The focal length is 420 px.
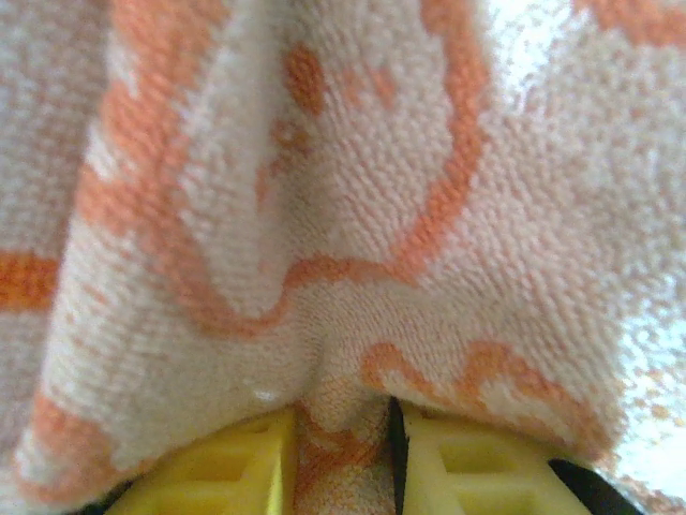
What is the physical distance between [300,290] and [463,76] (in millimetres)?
40

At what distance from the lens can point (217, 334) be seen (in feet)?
0.199

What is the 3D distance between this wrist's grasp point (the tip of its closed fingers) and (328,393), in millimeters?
17

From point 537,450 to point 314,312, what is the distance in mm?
42

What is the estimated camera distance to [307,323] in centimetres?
7.4

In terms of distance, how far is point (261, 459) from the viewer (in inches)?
2.60

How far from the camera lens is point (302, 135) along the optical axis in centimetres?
6.1

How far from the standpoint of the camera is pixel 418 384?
7.3cm

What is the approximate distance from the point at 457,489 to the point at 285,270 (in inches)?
1.59

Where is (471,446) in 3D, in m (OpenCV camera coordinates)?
(0.023, 0.032, 0.071)

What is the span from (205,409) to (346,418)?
2.8cm

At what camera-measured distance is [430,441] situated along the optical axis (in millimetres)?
70

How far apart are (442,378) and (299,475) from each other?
3.9 cm

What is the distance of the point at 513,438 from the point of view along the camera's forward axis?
6.9cm

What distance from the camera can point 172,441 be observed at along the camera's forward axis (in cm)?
6.4

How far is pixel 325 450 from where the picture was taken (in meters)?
0.085

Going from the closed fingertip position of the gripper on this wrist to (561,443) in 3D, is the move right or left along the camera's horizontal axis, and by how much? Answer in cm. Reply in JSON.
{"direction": "right", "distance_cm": 3.4}

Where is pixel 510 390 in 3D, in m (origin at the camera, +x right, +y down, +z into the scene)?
(0.026, 0.020, 0.064)

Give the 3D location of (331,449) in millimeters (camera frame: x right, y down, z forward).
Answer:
(-1, 39, 85)

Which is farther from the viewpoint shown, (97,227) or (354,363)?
(354,363)

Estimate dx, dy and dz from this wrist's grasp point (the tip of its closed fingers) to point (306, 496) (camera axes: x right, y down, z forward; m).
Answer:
(-0.008, 0.013, -0.009)

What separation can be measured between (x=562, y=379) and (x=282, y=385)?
4.6 centimetres
